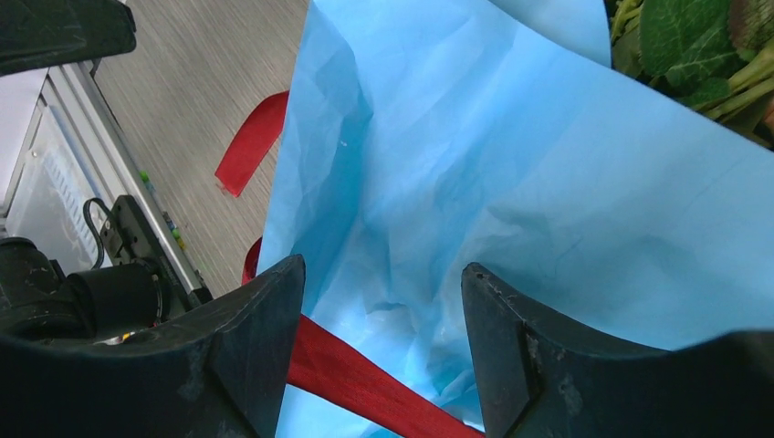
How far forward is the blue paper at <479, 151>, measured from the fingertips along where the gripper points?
29 mm
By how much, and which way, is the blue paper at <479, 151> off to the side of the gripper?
36 mm right
